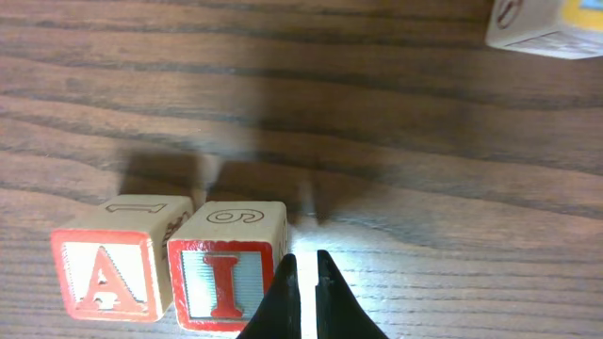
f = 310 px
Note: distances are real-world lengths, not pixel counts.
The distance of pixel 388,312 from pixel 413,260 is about 24 mm.
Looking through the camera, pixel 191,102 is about 104 mm away.
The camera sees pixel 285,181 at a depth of 108 mm.
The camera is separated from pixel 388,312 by 117 mm.
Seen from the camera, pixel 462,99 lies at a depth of 98 mm.
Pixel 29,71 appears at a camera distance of 105 mm.
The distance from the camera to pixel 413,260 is 112 mm.
